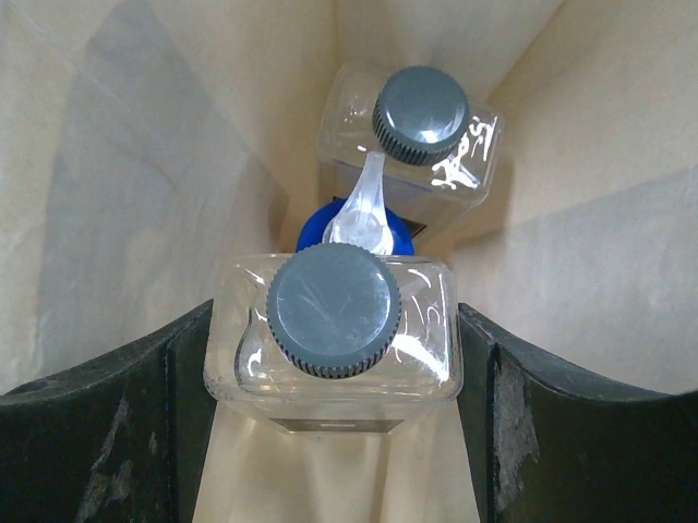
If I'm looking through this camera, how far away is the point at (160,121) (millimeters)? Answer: 132 mm
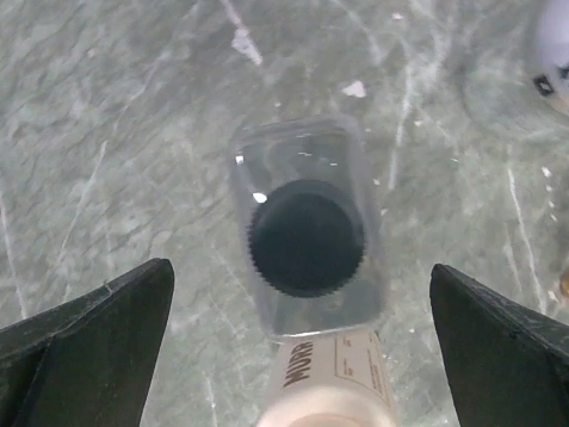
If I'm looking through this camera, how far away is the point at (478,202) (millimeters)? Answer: 303 mm
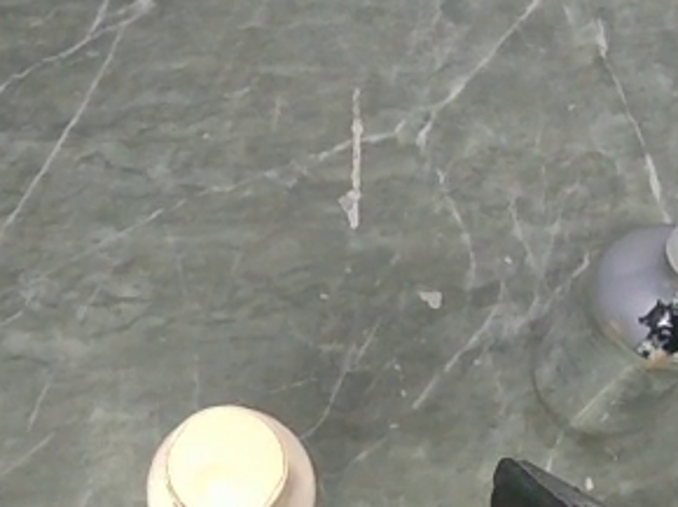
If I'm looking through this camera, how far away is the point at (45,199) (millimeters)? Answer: 568 mm
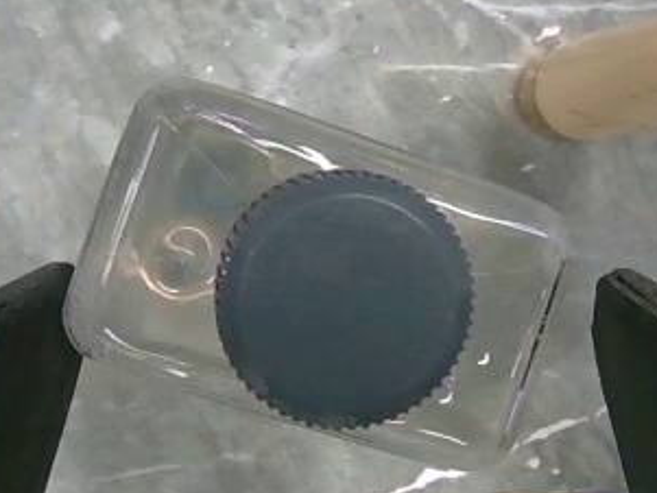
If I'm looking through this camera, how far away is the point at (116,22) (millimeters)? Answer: 281 mm
